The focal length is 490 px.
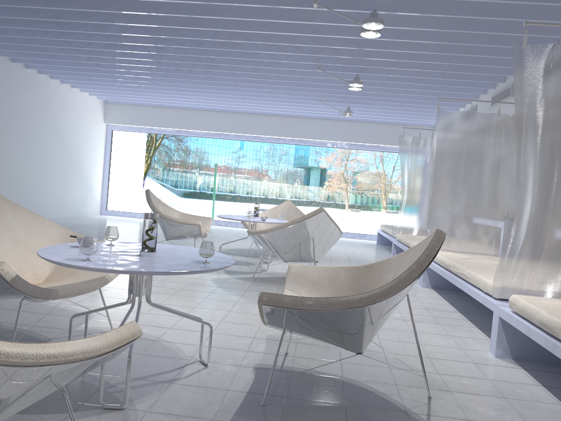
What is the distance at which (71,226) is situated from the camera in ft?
25.9

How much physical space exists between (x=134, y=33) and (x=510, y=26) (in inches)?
151

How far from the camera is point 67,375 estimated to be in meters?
1.13

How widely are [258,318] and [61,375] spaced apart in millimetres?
2222

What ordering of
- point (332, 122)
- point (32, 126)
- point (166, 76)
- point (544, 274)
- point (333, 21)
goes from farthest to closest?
point (332, 122)
point (32, 126)
point (166, 76)
point (333, 21)
point (544, 274)

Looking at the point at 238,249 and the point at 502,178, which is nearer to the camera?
the point at 502,178

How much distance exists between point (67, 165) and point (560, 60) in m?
8.54

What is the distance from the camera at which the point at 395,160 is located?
11.8m

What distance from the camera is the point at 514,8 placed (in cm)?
403

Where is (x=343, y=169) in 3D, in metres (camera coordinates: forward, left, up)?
(11.87, -1.55, 1.01)

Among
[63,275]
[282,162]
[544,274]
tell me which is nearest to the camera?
[63,275]

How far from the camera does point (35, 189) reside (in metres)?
8.28

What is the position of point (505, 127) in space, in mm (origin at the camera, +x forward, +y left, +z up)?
(4980, -2311, 845)

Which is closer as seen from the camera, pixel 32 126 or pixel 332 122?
pixel 32 126

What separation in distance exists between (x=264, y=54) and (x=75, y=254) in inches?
179

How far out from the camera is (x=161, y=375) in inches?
85.2

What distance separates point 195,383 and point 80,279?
3.07 ft

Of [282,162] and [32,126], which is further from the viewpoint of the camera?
[282,162]

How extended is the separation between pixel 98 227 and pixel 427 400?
7000mm

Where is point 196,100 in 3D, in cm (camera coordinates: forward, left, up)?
(926, 159, 210)

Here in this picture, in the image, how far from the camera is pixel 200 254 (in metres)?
2.03

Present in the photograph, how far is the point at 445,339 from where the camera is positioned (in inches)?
125

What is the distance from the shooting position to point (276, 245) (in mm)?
4484
